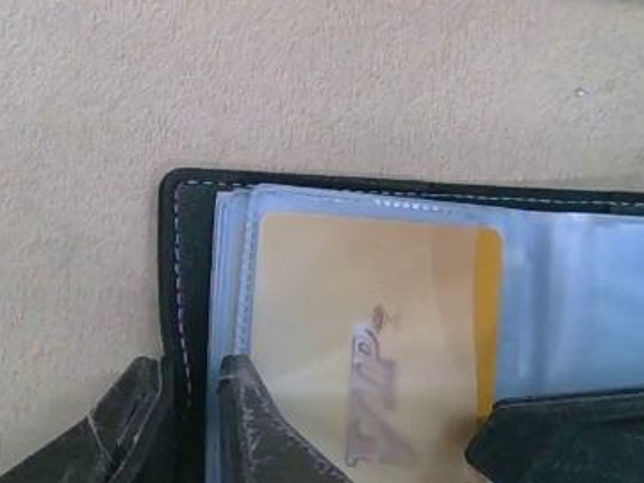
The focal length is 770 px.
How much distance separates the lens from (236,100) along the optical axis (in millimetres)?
158

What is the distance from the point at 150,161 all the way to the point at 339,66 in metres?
0.045

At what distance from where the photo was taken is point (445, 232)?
0.166 m

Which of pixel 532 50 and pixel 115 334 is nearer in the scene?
pixel 115 334

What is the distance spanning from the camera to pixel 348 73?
0.166m

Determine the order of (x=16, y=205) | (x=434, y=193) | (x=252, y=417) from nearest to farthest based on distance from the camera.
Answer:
(x=252, y=417)
(x=16, y=205)
(x=434, y=193)

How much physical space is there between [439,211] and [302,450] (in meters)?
0.083

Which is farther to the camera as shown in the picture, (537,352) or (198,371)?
(537,352)

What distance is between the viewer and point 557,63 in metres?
0.183

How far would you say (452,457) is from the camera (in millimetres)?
167

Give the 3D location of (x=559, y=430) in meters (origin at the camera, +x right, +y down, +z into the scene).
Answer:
(0.044, 0.036, 0.149)

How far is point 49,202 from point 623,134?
133mm

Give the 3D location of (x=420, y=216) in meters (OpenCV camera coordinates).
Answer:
(0.020, -0.005, 0.165)

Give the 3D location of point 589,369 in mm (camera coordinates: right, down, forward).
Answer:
(58, 28, 176)

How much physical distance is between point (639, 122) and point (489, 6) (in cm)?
4.7

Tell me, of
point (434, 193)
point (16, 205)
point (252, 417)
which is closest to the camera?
point (252, 417)

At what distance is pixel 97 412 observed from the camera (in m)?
0.106

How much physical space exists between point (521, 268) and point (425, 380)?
0.033 metres

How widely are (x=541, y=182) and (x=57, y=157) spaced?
0.108 metres

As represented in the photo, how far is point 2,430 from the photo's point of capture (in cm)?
14.6

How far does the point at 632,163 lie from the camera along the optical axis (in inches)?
7.53

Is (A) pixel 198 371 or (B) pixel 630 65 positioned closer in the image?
(A) pixel 198 371

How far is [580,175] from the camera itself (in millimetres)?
187
